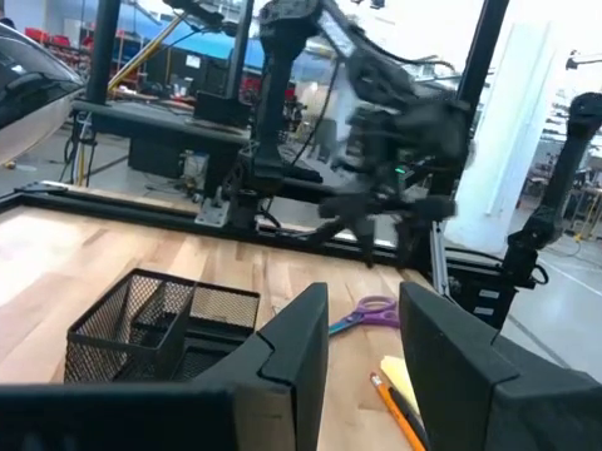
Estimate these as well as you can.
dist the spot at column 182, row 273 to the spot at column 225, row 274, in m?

Approximately 0.048 meters.

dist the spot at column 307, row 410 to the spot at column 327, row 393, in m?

Approximately 0.287 meters.

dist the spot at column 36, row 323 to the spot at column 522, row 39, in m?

Approximately 3.348 meters.

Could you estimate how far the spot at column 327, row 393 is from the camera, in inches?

Approximately 13.1 inches.

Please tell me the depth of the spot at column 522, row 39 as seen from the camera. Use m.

Approximately 2.791 meters.

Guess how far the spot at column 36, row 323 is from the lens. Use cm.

Approximately 34.5 centimeters.

